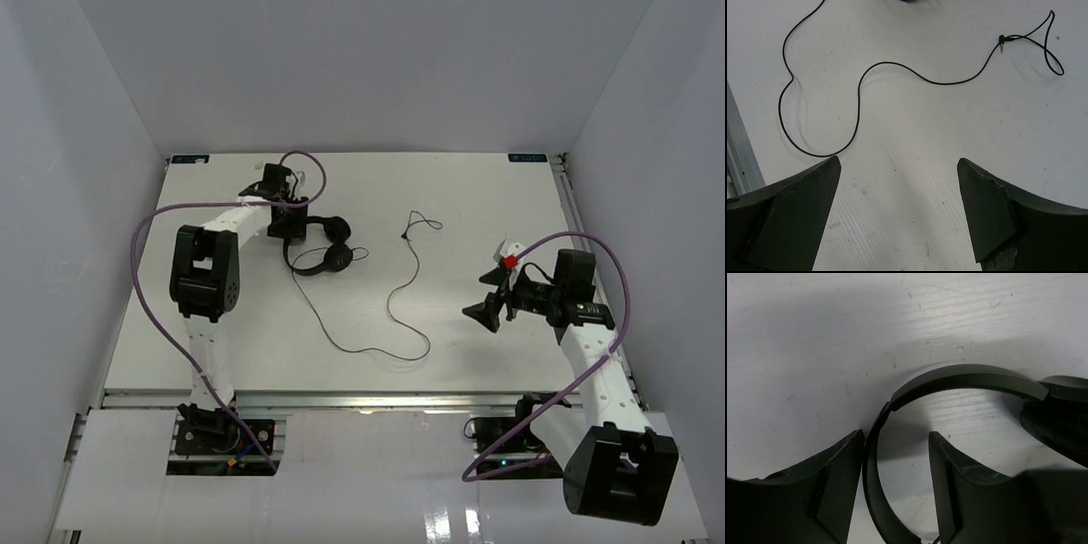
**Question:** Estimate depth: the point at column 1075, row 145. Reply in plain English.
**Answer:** I'd estimate 29 cm.

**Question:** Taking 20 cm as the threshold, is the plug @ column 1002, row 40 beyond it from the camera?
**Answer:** yes

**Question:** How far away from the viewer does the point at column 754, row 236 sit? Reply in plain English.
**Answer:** Maybe 7 cm.

